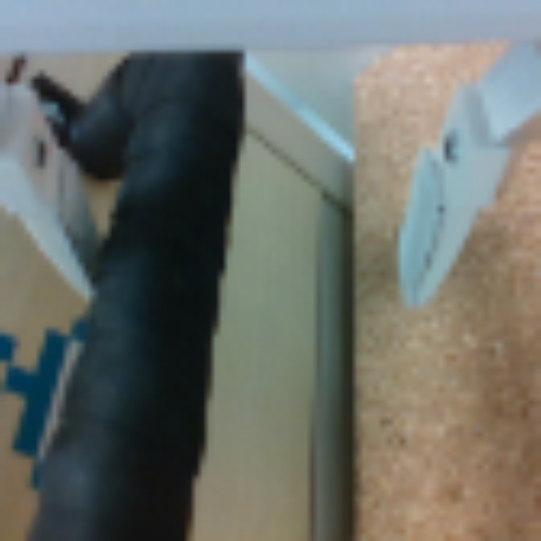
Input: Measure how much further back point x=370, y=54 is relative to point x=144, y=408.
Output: by 27.2 centimetres
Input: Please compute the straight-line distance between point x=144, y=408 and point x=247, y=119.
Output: Straight line: 23.2 centimetres.
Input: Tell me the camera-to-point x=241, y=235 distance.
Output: It's about 31.0 centimetres away.
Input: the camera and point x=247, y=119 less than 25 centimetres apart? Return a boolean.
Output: False
